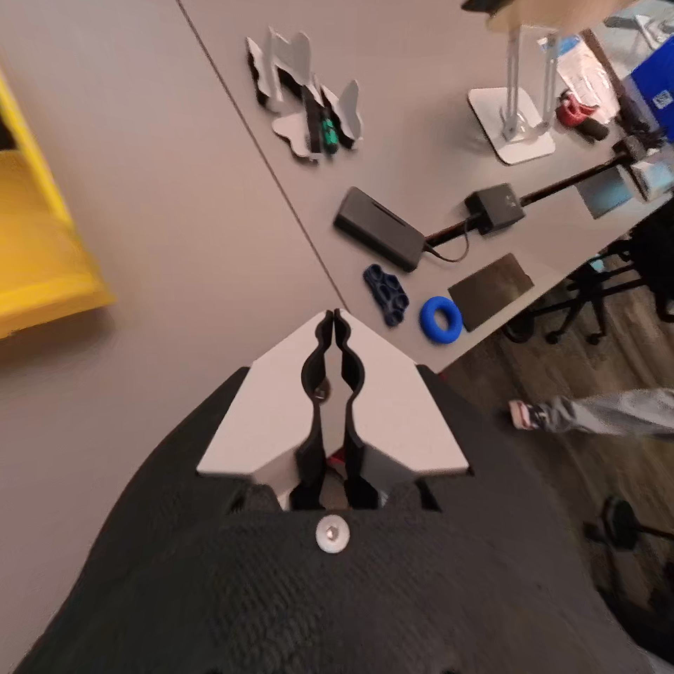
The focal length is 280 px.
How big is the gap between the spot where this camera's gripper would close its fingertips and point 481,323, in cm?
36.3

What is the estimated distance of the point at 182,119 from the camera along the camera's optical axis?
0.949ft

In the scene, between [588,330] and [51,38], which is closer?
[51,38]

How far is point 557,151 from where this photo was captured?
0.66 meters

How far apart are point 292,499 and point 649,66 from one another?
5.052ft

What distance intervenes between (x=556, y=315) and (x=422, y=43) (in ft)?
5.24

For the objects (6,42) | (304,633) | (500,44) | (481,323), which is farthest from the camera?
(500,44)

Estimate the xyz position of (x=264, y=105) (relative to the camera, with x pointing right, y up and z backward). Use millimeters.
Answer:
(-95, 303, -369)

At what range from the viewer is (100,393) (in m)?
0.22

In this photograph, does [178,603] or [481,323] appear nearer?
[178,603]

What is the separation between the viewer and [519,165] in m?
0.58

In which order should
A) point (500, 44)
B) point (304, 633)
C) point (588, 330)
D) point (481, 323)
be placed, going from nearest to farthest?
1. point (304, 633)
2. point (481, 323)
3. point (500, 44)
4. point (588, 330)

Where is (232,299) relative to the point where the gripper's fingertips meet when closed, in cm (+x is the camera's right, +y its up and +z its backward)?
(-9.8, 2.2, -11.8)

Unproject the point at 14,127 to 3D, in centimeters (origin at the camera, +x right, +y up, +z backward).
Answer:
(-16.3, 10.6, -14.3)

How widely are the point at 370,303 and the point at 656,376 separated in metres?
2.64

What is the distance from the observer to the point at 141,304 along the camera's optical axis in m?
0.24

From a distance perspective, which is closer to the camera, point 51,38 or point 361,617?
point 361,617

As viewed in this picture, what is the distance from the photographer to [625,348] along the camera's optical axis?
1.83m

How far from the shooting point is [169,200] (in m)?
0.27

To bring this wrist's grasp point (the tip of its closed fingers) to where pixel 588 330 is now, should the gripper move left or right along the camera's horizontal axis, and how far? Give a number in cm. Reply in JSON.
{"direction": "right", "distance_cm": 152.3}

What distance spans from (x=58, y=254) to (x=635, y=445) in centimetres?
253.0

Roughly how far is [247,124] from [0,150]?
0.23 m

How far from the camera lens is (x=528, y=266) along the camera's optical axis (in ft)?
1.70

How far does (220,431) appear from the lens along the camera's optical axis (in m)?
0.07

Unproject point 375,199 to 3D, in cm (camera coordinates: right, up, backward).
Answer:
(5.7, 20.1, -41.3)

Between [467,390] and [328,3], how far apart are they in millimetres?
1279

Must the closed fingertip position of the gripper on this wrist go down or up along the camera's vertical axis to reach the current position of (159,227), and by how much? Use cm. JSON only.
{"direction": "up", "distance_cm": 8.7}
